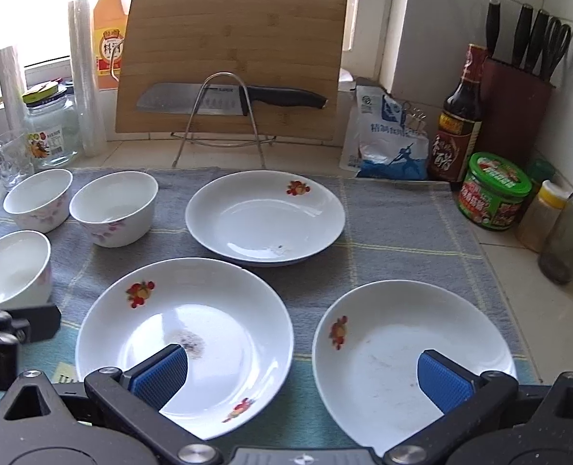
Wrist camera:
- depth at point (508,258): 0.42 meters
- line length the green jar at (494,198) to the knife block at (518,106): 0.17 meters
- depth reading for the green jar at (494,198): 0.44 meters
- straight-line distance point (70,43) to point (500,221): 0.74 meters
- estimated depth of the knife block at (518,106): 0.45 meters
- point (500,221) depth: 0.46 meters
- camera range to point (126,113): 0.52 meters
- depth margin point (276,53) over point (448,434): 0.44 meters
